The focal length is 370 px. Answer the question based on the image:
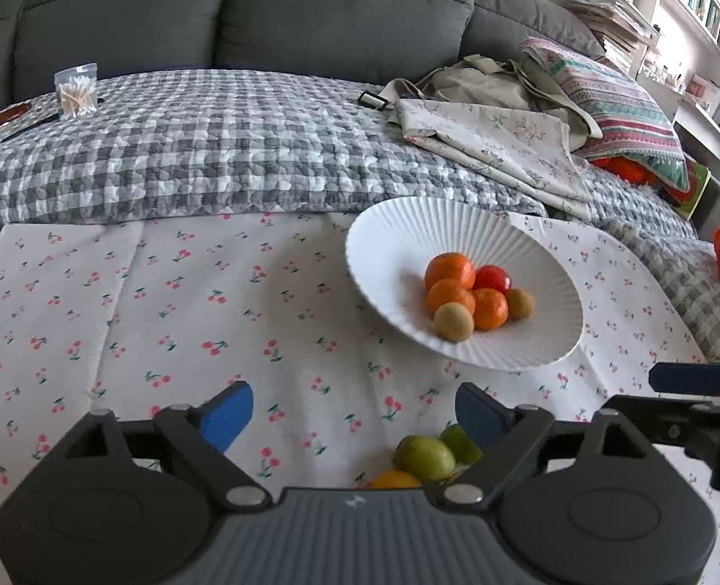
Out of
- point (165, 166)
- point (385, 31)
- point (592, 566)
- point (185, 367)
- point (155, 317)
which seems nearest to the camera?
point (592, 566)

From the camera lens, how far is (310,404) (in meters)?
0.223

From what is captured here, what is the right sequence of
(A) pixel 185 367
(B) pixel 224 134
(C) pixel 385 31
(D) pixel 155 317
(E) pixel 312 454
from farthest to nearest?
1. (C) pixel 385 31
2. (B) pixel 224 134
3. (D) pixel 155 317
4. (A) pixel 185 367
5. (E) pixel 312 454

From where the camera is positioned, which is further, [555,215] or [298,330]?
[555,215]

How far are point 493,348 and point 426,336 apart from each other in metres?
0.056

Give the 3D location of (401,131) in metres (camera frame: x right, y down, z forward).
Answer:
(0.057, -0.216, 0.462)

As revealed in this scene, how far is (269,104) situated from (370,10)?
17.95 inches

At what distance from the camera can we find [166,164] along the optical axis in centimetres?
32.5

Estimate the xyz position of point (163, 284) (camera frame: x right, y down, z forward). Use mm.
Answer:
(-162, -7, 275)

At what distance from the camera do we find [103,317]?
0.238 m

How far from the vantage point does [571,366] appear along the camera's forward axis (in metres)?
0.287

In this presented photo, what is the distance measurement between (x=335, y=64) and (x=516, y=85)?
0.393 meters

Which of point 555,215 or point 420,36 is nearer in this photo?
point 555,215

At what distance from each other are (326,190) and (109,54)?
0.713 m

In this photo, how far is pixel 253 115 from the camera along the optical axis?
401 millimetres

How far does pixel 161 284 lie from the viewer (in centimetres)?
27.5

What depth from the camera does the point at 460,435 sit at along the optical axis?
8.08 inches

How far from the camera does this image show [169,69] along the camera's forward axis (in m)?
0.631

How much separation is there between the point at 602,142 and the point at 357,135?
0.482 m

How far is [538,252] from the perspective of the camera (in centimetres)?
34.2

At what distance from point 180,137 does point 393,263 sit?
0.265 m

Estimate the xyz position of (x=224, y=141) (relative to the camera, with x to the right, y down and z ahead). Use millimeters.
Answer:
(-144, -162, 352)

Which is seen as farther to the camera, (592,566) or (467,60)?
(467,60)
